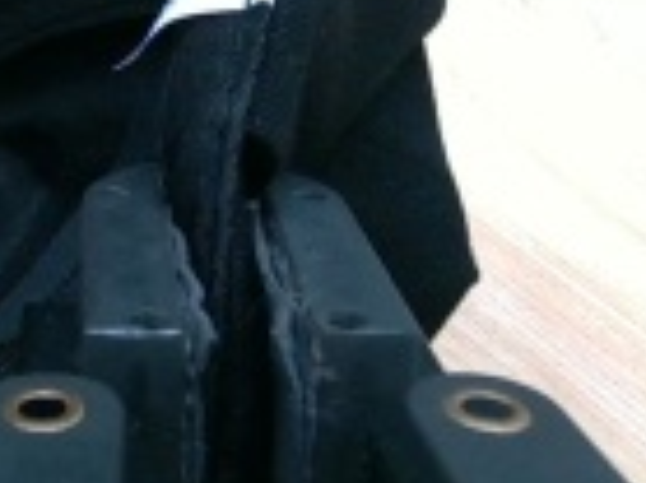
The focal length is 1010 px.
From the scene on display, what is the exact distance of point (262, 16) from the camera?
11.3cm

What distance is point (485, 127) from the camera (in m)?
0.30

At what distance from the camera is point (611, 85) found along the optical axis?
322 millimetres

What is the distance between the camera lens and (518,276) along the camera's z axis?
0.866 ft

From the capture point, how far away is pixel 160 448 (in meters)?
0.08

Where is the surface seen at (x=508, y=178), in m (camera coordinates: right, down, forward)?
(0.048, -0.017, 0.288)

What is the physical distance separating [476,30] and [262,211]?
0.24 m

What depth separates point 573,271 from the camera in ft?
0.88

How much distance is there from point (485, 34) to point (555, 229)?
83 mm

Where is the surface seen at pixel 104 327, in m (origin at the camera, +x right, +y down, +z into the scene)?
(-0.017, 0.007, 0.079)

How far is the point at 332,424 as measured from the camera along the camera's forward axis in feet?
0.27

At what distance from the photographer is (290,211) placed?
102mm

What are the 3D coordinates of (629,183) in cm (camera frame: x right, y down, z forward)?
(8.0, -1.6, 29.3)

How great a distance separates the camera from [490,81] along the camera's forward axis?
316mm

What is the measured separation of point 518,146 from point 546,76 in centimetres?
3.5
